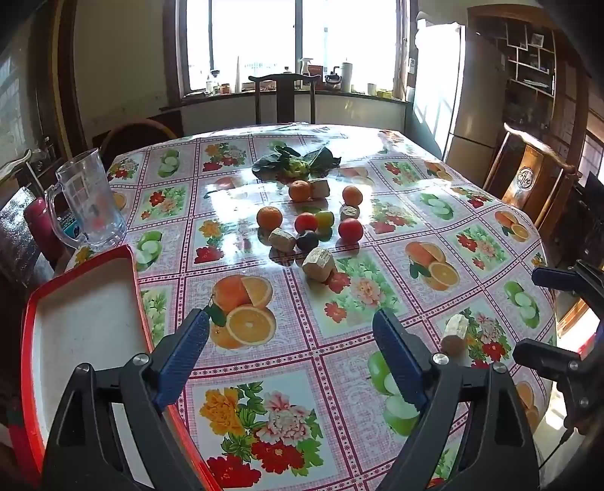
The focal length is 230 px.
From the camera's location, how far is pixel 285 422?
14.3 cm

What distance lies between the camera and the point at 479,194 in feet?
1.26

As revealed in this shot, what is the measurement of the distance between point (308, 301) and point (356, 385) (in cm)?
9.7

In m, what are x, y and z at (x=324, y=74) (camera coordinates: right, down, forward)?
(0.255, -1.286, 1.368)

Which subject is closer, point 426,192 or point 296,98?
point 426,192

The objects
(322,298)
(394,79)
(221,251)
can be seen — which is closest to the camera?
(322,298)

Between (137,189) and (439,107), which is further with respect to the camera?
(439,107)

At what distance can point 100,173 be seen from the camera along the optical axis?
242mm

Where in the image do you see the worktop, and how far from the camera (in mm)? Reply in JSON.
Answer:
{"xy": [339, 358], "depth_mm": 186}

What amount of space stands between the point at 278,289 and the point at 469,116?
166.2 cm

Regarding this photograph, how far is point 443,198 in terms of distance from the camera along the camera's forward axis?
0.38 meters

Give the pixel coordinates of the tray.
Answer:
(28,340)

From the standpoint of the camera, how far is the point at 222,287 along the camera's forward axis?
245mm

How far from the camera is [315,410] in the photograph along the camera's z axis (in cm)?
15.1

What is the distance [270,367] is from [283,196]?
281mm

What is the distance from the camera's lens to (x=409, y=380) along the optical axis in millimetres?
67

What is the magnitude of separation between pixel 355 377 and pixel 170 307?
19.8 centimetres

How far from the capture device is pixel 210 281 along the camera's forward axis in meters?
0.25

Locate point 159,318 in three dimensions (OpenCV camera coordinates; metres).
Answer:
(-0.138, 0.076, 0.210)
